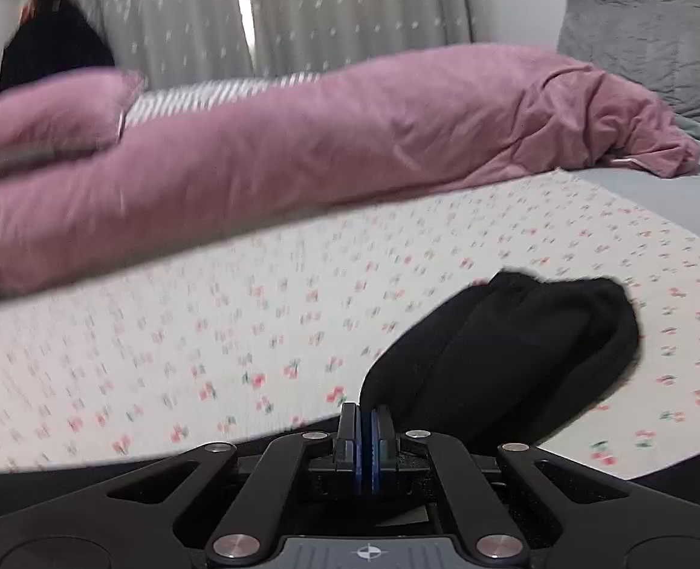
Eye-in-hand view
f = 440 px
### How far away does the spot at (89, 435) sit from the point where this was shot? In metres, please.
0.276 m

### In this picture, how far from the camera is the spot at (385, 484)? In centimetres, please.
9.0 cm

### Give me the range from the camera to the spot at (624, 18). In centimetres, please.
96.6 cm

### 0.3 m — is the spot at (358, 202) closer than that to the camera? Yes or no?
no

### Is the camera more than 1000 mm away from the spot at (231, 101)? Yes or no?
no

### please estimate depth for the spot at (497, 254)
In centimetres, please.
42.9 cm

